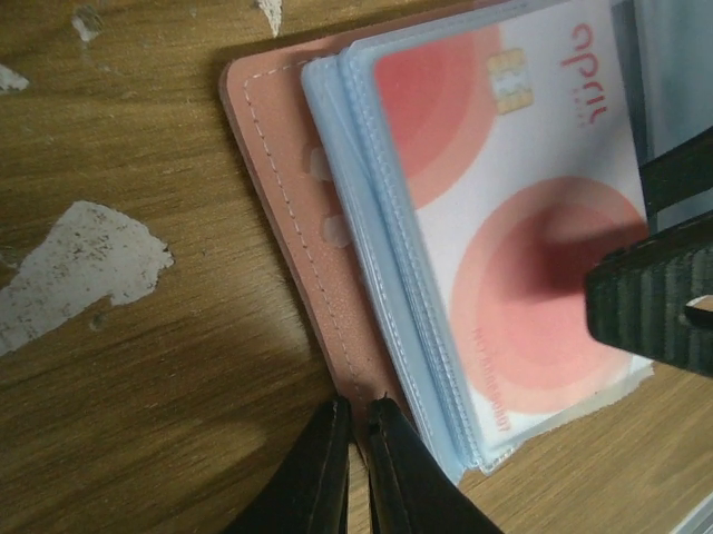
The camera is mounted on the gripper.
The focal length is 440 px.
The z-distance from the camera to the point at <78, 42> is 6.7 cm.
In camera coordinates, the point at <625, 333> has a depth of 7.9 cm.
The point at <127, 336> sits 7.6 cm from the camera.
Measured from the camera, the point at <277, 363> is 8.9 cm away.
The point at <33, 461> sits 7.3 cm from the camera.
The distance from the camera to the point at <241, 480> is 9.0 cm.
In this image, the depth of the point at <299, 198> is roughly 8.0 cm.
